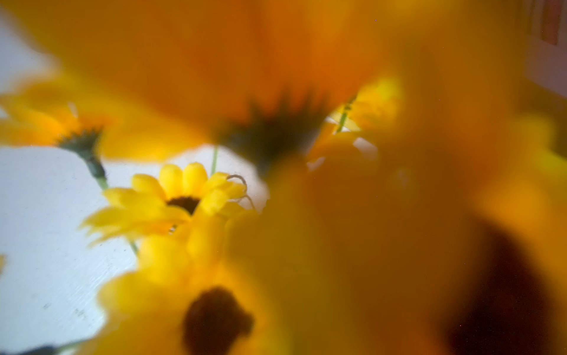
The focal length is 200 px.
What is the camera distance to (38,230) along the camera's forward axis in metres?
0.159

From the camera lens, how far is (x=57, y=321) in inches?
5.39

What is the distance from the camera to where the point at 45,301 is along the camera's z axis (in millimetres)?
141

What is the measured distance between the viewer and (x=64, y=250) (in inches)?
6.09

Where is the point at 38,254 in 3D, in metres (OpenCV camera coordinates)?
(-0.181, 0.056, 0.152)

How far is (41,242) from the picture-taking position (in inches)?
6.12

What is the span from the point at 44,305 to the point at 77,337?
0.111 ft

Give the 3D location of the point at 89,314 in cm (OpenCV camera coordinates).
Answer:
(-13.1, 9.1, 14.0)

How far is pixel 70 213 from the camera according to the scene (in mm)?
166

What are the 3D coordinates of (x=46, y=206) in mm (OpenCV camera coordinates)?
(-191, 23, 166)

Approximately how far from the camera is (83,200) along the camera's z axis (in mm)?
171

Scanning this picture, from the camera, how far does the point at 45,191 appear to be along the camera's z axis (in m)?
0.171

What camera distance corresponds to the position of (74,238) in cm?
15.8
